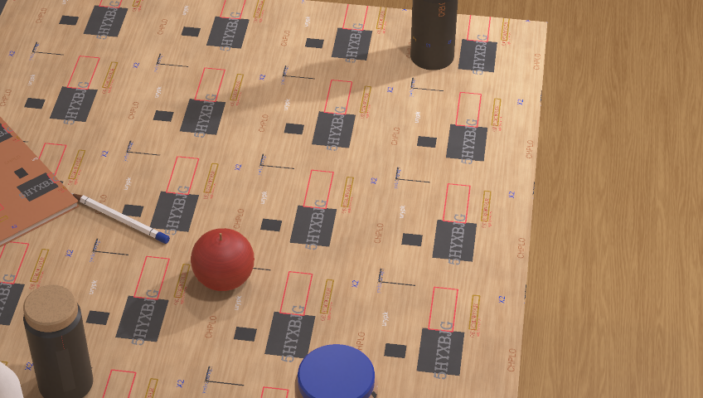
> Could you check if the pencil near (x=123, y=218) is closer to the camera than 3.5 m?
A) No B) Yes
B
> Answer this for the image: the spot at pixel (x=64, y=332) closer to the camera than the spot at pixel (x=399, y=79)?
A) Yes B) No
A
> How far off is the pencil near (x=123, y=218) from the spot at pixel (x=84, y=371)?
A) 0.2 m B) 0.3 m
B
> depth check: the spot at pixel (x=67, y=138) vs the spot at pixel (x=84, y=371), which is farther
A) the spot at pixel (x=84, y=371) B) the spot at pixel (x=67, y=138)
B
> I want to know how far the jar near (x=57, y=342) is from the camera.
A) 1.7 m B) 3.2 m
A
